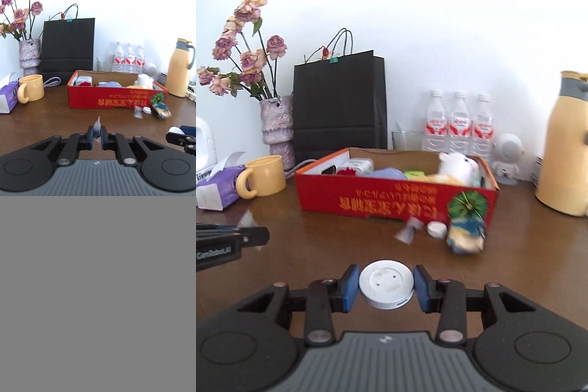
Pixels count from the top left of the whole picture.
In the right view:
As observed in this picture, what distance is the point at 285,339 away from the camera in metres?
0.047

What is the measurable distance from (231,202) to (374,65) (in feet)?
1.544

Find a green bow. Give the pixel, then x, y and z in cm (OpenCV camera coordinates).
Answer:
(467, 203), at (10.8, 1.0, 30.7)

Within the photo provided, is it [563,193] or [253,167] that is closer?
[563,193]

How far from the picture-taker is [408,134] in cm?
61.1

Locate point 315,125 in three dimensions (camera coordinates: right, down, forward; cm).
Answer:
(-21.0, -19.9, 57.7)

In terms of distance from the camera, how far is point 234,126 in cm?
77.2

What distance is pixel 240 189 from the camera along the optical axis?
1.329 feet

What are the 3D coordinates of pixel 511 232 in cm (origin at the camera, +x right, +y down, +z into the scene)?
(19.1, 5.5, 31.9)

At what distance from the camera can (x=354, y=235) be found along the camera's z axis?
31.6 cm

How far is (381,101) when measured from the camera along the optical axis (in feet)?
1.859

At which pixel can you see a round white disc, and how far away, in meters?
(385, 282), 0.125 meters

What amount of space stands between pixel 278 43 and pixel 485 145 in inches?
24.54

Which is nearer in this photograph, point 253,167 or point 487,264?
point 487,264

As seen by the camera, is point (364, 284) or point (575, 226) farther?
point (575, 226)

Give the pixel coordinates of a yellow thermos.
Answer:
(569, 144)

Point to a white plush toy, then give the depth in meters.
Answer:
(458, 166), 0.352 meters

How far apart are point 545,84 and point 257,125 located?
100.2cm

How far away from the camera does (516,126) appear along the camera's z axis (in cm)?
55.0

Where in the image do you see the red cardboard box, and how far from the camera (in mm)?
(385, 198), 337 mm

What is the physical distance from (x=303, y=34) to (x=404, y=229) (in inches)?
28.85

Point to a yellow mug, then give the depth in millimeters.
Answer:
(263,180), 451 millimeters

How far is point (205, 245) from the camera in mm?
97
